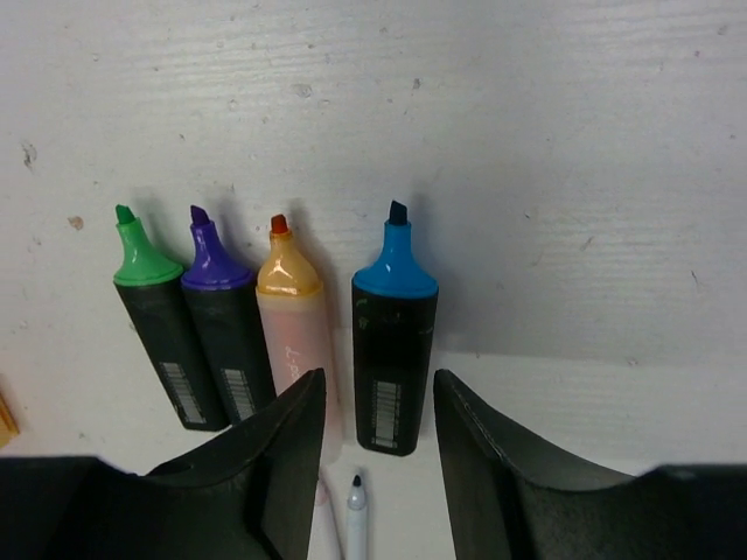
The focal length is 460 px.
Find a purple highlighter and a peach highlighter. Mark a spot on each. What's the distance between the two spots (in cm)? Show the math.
Purple highlighter: pixel (228, 338), depth ≈ 16.4 cm
Peach highlighter: pixel (298, 333), depth ≈ 15.8 cm
Gap in the image plane ≈ 2.6 cm
Depth gap = 16.4 - 15.8 = 0.6 cm
Total distance = √(gap in the image plane² + depth gap²) = √(2.6² + 0.6²) = 2.7 cm
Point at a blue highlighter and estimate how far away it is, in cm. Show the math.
Position in the image: (395, 350)
Edges: (353, 328), (433, 328)
Apparent span = 433 - 353 = 80 px
Actual span ≈ 2.6 cm
Depth = focal length × actual span / apparent span = 460 × 2.6 / 80 = 14.9 cm
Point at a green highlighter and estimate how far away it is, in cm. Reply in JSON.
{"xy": [163, 338], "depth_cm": 16.9}
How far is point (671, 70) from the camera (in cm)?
11.5
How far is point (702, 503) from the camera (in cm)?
3.3
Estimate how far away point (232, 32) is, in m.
0.133
